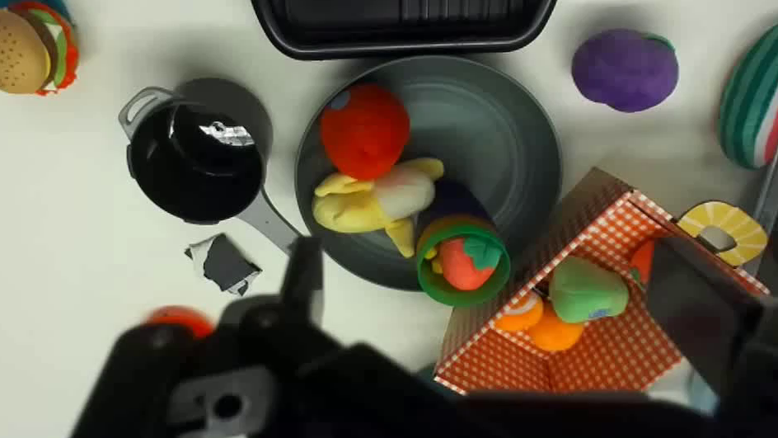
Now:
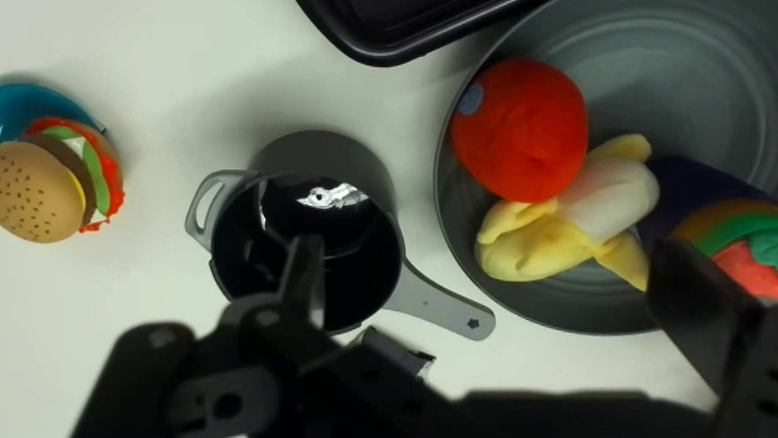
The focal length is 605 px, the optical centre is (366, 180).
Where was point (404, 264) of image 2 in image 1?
[260, 192]
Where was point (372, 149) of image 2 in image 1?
[267, 110]
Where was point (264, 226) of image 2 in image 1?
[170, 135]
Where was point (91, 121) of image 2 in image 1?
[67, 16]
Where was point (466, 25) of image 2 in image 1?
[355, 51]
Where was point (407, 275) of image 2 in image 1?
[260, 200]
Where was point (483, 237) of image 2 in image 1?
[318, 191]
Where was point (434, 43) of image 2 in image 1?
[330, 55]
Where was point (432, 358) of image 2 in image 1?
[259, 270]
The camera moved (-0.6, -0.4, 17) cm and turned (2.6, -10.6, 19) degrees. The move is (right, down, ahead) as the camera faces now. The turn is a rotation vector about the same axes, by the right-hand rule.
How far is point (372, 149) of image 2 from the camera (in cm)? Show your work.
Match in image 1: (267, 110)
Lens distortion: small
Without the rotation = (267, 110) rotated by (-2.6, 10.6, -19) degrees = (365, 155)
Parallax in x = 365 − 372 = -7 px, too small to triangulate
Estimated depth ≈ 41.1 cm
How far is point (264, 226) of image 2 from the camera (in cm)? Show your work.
Match in image 1: (170, 135)
Lens distortion: small
Without the rotation = (170, 135) rotated by (-2.6, 10.6, -19) degrees = (287, 209)
Parallax in x = 287 − 264 = 23 px
Pixels from centre = 287 − 366 = -79 px
Depth = (focal length × move right − pixels from centre × move ahead) ÷ parallax = (605 × (-0.6) − (-79) × 17) ÷ 23 = (-363 − (-1343)) ÷ 23 = 980 ÷ 23 = 42.6 cm
